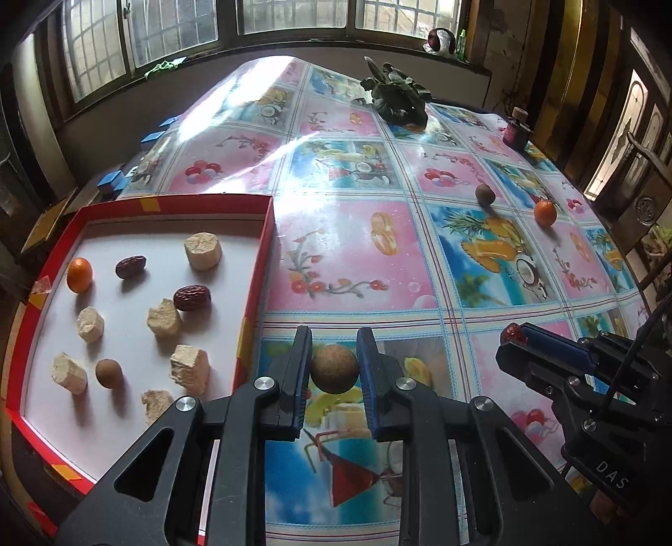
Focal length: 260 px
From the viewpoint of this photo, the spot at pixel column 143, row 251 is 7.8 inches away.
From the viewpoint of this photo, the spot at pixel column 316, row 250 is 8.5 inches away.
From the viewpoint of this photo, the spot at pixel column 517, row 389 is 5.6 inches away.
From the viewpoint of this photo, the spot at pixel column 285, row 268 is 8.0 inches away.
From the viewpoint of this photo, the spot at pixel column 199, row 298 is 6.4 inches away.
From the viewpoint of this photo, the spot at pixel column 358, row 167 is 11.5 inches away.
